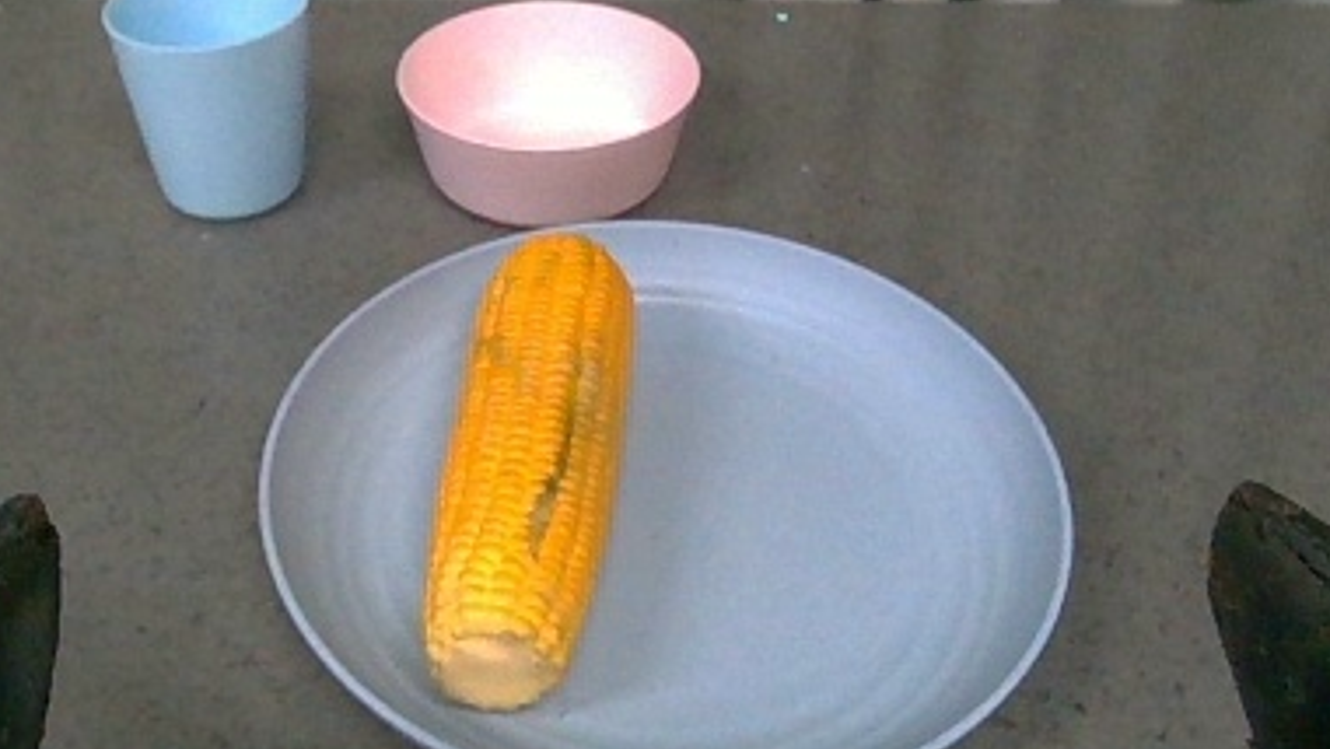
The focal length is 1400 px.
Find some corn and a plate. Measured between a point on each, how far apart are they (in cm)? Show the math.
Corn: pixel (526, 495), depth ≈ 35.9 cm
Plate: pixel (845, 516), depth ≈ 41.0 cm
Difference in the image plane ≈ 9.5 cm
Depth difference = 41.0 − 35.9 = 5.1 cm
Straight-line distance = √(difference in the image plane² + depth difference²) = √(9.5² + 5.1²) = 10.8 cm
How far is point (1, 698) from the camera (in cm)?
8.8
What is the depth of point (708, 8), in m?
0.720
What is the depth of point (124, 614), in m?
0.390
